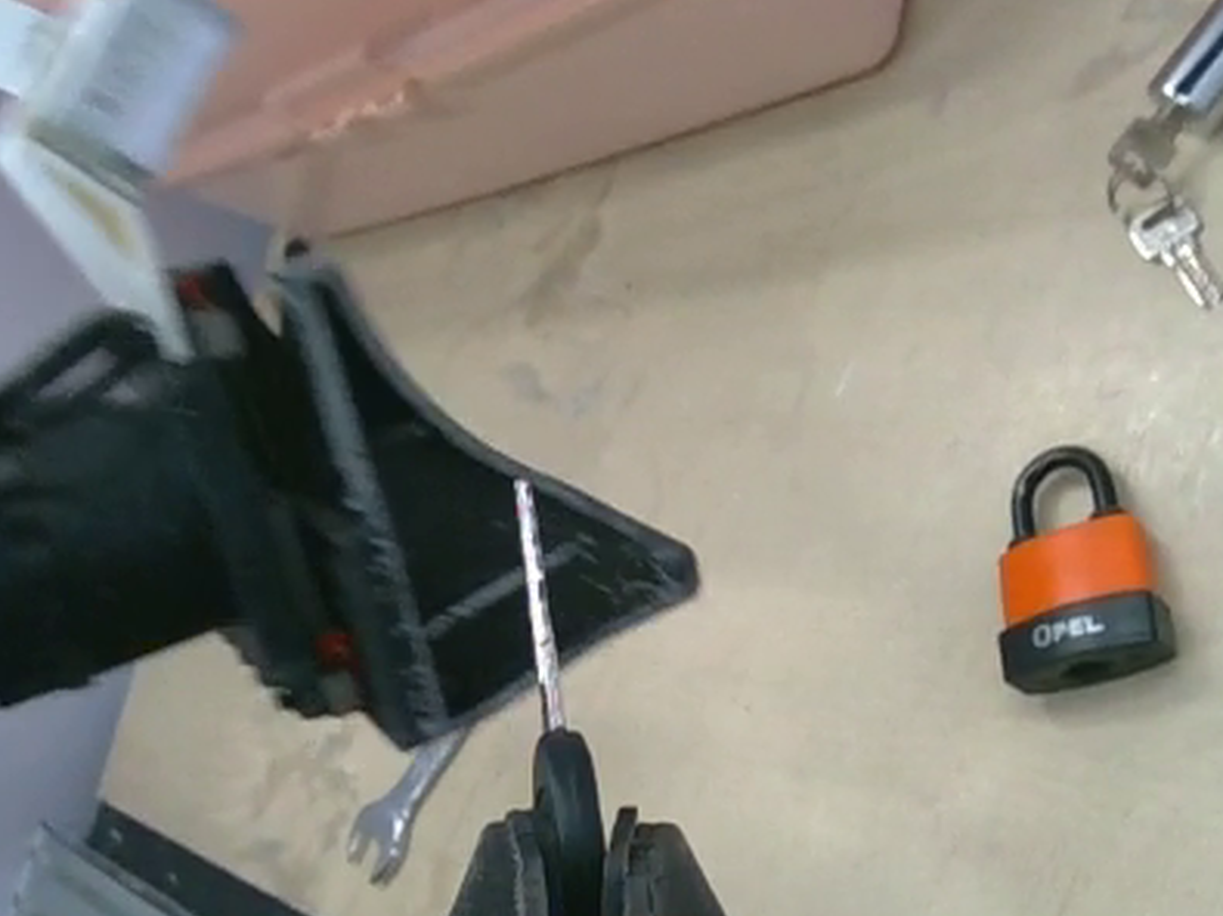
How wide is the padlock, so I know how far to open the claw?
Around 40 mm across.
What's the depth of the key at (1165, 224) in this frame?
About 409 mm.
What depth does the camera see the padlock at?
Roughly 370 mm from the viewpoint.
